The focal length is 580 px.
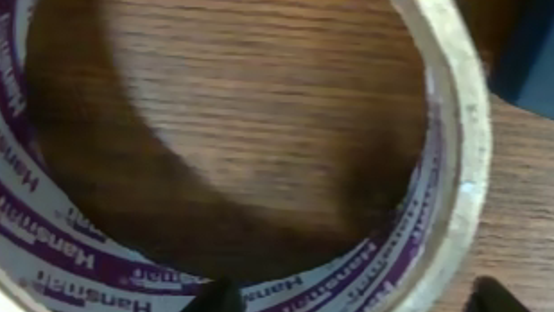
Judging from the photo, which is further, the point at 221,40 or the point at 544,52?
the point at 221,40

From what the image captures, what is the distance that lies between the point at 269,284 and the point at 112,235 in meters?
0.034

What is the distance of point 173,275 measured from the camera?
126mm

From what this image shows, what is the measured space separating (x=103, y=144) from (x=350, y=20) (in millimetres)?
55

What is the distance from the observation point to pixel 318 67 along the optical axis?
0.352 ft

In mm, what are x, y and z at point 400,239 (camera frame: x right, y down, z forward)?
(22, 15, 101)

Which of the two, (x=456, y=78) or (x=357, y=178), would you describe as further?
(x=357, y=178)

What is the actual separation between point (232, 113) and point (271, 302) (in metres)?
0.037

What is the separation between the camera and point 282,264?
0.124 metres

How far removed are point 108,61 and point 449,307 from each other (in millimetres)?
84

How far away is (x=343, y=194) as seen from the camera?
116 millimetres

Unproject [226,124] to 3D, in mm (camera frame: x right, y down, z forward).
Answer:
(-9, -6, 115)

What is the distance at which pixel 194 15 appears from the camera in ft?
0.354

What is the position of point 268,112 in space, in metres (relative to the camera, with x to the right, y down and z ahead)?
(-0.001, -0.008, 0.112)

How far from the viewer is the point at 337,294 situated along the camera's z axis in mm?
108

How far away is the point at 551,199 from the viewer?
0.109 meters

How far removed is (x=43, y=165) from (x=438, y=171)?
0.078 meters

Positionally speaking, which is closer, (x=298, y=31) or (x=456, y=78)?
(x=456, y=78)

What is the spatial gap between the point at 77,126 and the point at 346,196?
54 millimetres

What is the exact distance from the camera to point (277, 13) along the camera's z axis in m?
0.105

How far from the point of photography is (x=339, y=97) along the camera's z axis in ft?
0.356
